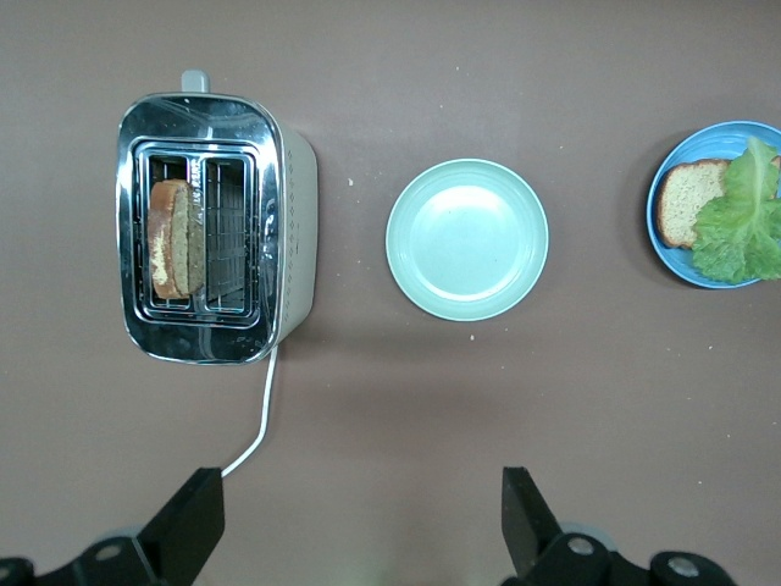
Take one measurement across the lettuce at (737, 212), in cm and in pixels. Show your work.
Physical size: about 14.7 cm
Opposite edges: (737, 158), (737, 282)
Size in the image = 282 - 158 = 124 px
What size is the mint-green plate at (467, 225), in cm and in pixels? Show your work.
Physical size: about 19.8 cm
Opposite edges: (467, 159), (467, 320)
Size in the image = 320 - 159 = 161 px
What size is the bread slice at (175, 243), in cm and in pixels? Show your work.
Physical size: about 10.0 cm
Opposite edges: (173, 179), (178, 298)
Size in the image = sqrt((178 - 173)^2 + (298 - 179)^2) = 119 px
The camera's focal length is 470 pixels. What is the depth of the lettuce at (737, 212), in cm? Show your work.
Distance from the camera = focal length * physical size / size in the image = 470 * 14.7 / 124 = 55.7 cm
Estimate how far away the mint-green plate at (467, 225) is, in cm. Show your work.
Distance from the camera = focal length * physical size / size in the image = 470 * 19.8 / 161 = 57.8 cm
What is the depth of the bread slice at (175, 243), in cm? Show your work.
Distance from the camera = focal length * physical size / size in the image = 470 * 10.0 / 119 = 39.5 cm
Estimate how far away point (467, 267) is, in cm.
60.2
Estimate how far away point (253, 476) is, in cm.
66.8
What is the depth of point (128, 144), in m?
0.414
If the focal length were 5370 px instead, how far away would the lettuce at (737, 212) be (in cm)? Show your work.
Distance from the camera = focal length * physical size / size in the image = 5370 * 14.7 / 124 = 636.6 cm
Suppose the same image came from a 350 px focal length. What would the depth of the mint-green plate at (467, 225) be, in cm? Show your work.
Distance from the camera = focal length * physical size / size in the image = 350 * 19.8 / 161 = 43.0 cm
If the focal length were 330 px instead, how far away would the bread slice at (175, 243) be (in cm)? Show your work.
Distance from the camera = focal length * physical size / size in the image = 330 * 10.0 / 119 = 27.7 cm
